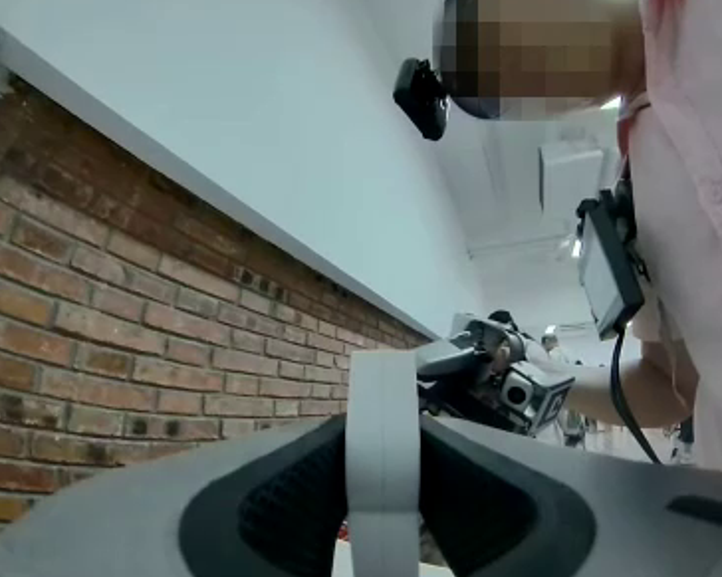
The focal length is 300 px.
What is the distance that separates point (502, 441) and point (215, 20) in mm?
922

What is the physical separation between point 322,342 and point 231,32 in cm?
101.4

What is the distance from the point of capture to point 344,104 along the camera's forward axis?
3.605ft

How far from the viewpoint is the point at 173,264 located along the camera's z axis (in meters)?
0.63

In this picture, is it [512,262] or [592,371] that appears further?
[512,262]

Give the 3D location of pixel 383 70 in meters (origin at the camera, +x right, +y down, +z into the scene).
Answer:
(0.126, -1.328, 1.559)

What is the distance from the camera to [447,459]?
0.273 feet

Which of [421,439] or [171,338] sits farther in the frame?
[171,338]

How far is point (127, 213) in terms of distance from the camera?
0.54 metres

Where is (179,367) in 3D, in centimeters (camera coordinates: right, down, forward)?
(-41.2, 18.3, 62.1)

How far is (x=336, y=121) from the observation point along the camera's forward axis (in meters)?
1.04

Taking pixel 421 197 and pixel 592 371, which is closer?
pixel 592 371

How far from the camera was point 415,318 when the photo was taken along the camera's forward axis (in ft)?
5.41

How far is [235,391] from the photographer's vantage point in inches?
29.39

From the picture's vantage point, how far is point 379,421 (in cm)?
9.6

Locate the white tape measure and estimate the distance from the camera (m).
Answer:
(383, 480), 0.088 m

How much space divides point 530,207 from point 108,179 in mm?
3546

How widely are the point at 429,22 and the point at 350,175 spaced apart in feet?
4.30
